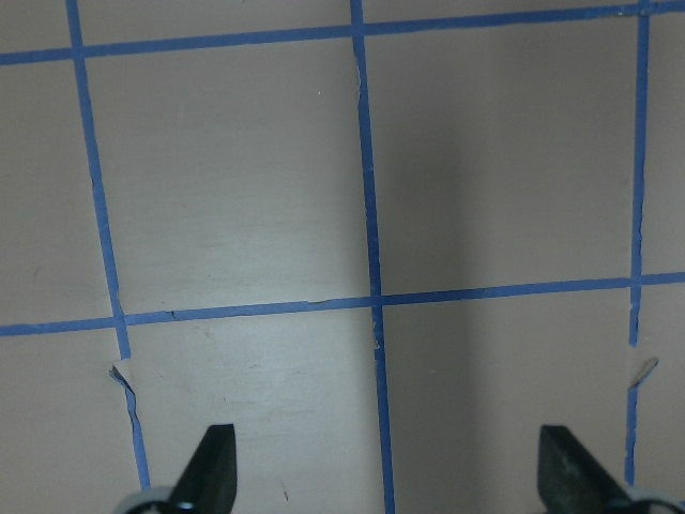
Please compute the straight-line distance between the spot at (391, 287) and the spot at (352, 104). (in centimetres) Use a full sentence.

As the crow flies, the spot at (391, 287) to the spot at (352, 104) is 16.8 cm.

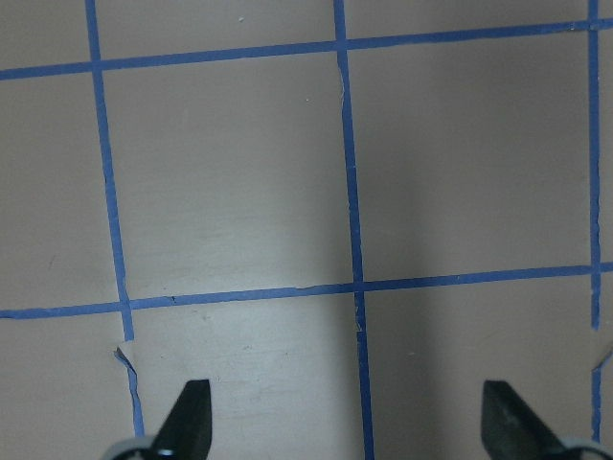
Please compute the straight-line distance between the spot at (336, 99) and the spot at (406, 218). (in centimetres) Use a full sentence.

As the crow flies, the spot at (336, 99) to the spot at (406, 218) is 13.7 cm.

